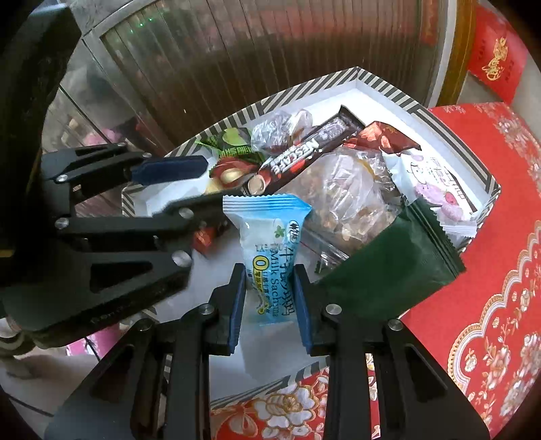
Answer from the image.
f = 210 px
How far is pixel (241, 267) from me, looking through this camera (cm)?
11.1 centimetres
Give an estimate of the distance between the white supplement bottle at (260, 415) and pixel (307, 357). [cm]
not in frame
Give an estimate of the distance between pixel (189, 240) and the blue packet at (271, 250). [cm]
4.1 centimetres
